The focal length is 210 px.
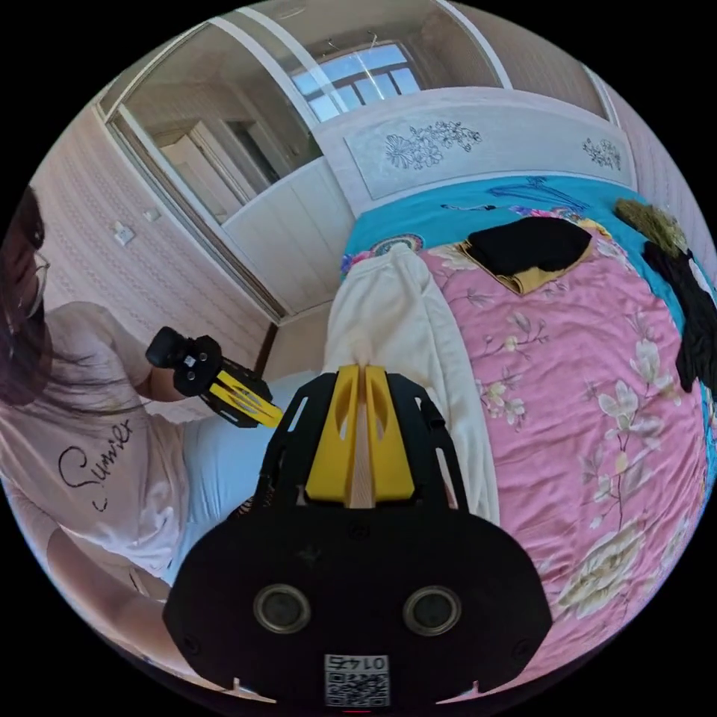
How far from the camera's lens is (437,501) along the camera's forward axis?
0.054 m

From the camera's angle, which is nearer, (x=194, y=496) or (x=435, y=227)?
(x=194, y=496)

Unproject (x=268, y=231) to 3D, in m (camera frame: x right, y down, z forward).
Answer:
(-0.492, -0.713, 0.916)

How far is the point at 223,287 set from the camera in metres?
1.044

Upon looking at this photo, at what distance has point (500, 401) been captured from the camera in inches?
8.75

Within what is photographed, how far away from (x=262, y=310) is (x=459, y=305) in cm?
135.2

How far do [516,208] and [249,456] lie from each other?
0.933 m

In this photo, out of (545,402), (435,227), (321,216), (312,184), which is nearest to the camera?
(545,402)

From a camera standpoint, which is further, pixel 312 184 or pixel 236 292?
pixel 236 292

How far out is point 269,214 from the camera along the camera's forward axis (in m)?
0.828

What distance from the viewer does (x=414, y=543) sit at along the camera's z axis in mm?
40

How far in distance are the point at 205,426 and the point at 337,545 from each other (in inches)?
16.93

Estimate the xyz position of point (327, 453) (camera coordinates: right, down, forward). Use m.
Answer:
(-0.012, 0.031, 0.070)

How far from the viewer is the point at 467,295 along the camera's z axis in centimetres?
32.3

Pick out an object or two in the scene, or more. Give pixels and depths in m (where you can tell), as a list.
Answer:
- black-and-tan folded garment (532,250): 0.282 m
- pink floral quilted bed (582,388)

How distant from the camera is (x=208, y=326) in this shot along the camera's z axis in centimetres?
94.3

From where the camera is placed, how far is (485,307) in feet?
0.978

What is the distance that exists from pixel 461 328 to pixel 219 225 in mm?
1283
